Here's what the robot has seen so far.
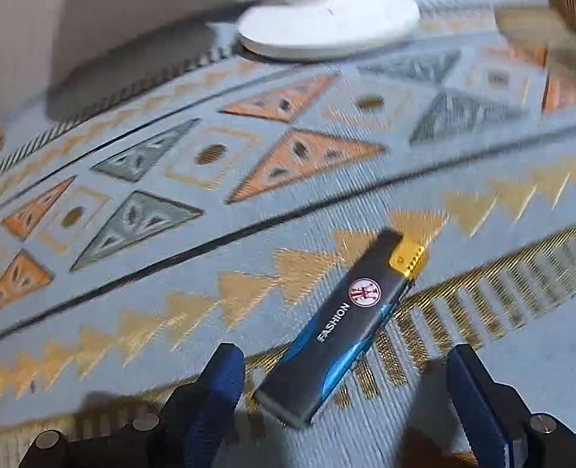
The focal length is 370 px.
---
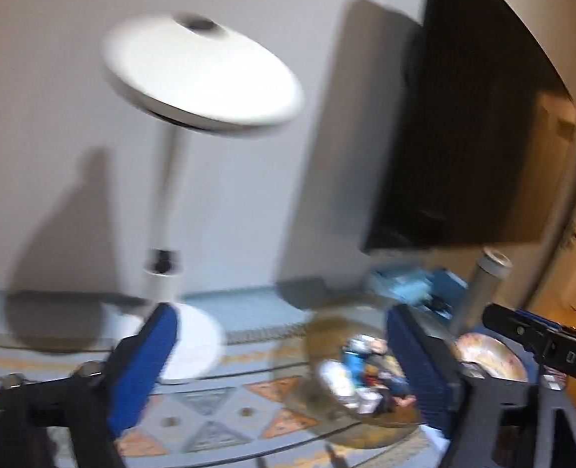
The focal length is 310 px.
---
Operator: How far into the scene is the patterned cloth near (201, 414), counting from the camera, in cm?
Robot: 32.9 cm
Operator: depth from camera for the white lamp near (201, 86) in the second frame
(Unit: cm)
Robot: 19.0 cm
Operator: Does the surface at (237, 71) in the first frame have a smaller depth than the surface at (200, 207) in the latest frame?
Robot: yes
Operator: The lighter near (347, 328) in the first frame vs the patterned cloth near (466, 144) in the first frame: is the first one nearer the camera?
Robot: yes
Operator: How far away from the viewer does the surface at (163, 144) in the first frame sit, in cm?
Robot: 22.5 cm
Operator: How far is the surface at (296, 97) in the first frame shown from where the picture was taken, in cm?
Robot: 22.4 cm
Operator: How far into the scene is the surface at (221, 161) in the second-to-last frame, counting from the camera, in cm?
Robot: 20.1 cm
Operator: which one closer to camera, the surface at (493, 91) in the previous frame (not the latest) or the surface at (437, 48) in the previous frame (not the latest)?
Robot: the surface at (493, 91) in the previous frame (not the latest)
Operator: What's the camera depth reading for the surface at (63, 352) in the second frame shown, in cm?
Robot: 33.2 cm
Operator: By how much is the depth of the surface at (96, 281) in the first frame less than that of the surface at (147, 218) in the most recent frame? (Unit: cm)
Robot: 24.8 cm
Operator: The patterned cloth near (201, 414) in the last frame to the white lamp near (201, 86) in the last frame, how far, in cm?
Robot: 36.2 cm
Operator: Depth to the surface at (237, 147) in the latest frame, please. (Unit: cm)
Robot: 42.2 cm
